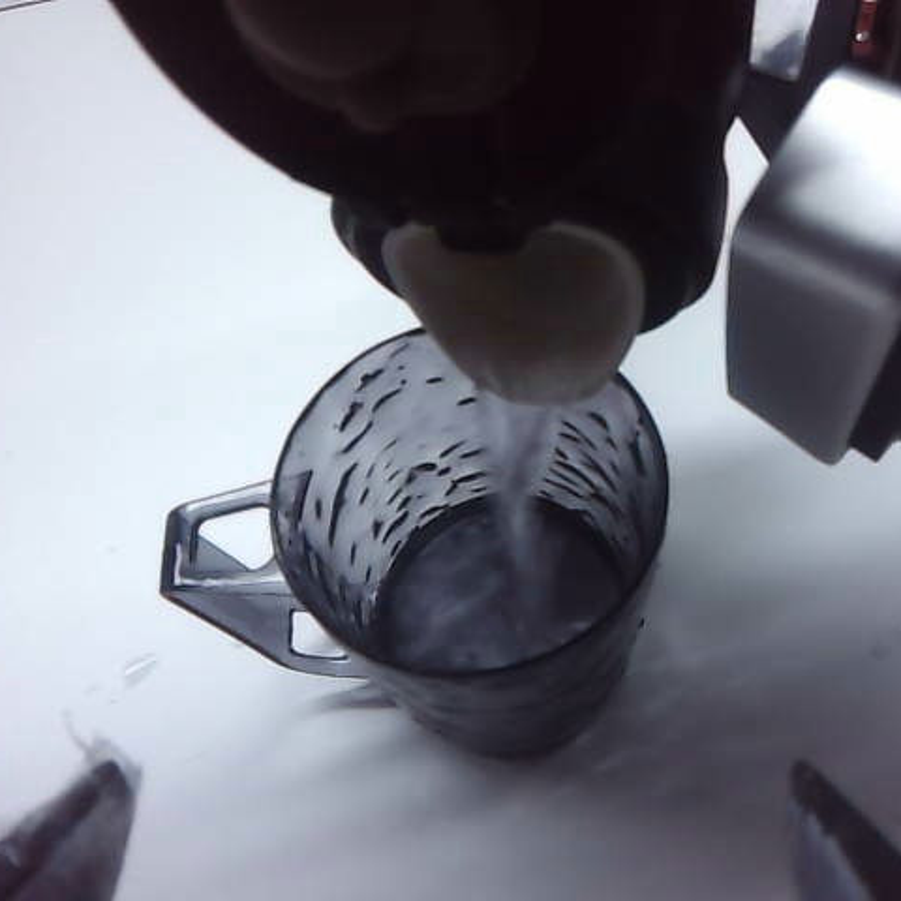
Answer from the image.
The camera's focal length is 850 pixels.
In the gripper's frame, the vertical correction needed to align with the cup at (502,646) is 8.6 cm down.
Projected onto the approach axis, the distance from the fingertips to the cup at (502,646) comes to 12.0 cm.
